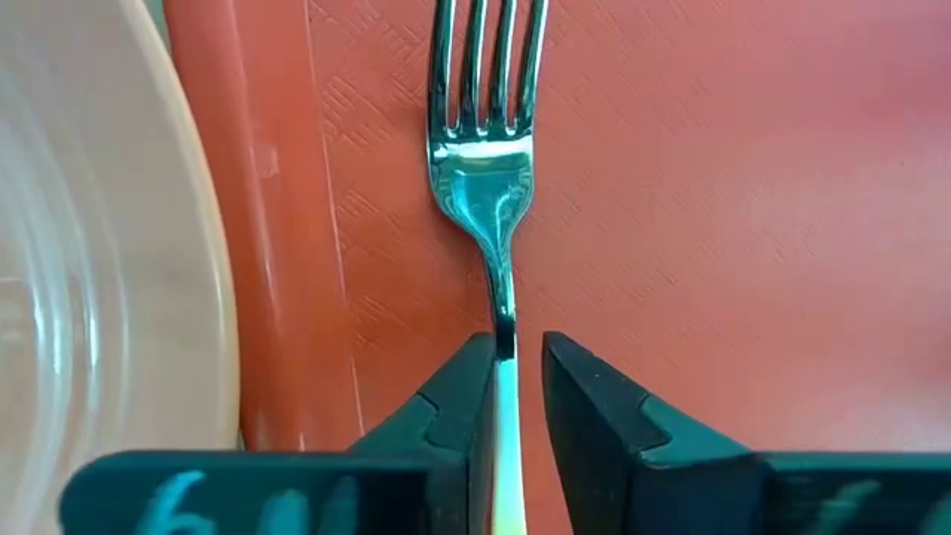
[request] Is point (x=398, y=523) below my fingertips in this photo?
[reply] yes
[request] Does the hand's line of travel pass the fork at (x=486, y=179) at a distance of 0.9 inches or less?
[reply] no
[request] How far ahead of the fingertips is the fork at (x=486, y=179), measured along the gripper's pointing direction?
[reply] about 15 millimeters
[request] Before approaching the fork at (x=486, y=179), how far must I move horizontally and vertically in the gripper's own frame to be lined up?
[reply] left: 8 millimeters / up: 38 millimeters
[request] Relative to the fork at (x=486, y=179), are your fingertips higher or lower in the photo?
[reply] lower
